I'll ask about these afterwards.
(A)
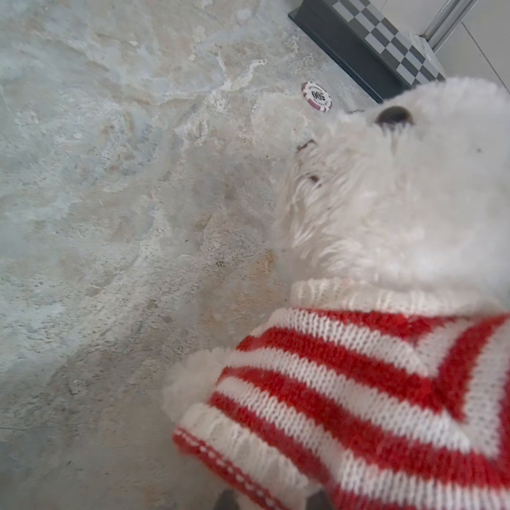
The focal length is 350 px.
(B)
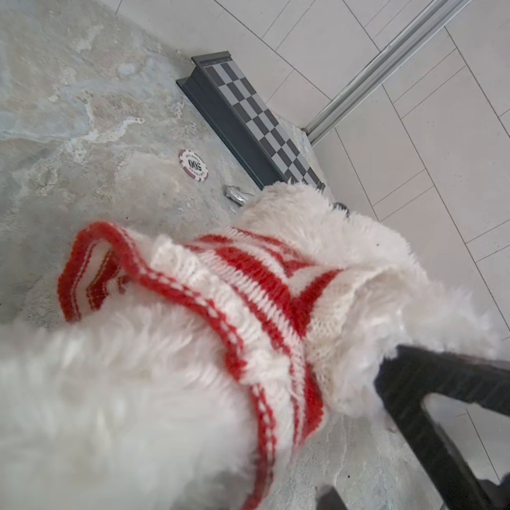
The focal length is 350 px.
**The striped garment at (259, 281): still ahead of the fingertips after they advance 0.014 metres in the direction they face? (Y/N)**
Y

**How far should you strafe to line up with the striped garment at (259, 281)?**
left by 0.002 metres

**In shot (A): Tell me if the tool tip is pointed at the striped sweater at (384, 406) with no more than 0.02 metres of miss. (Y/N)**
N

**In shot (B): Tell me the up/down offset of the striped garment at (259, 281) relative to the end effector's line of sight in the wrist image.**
up by 0.048 metres

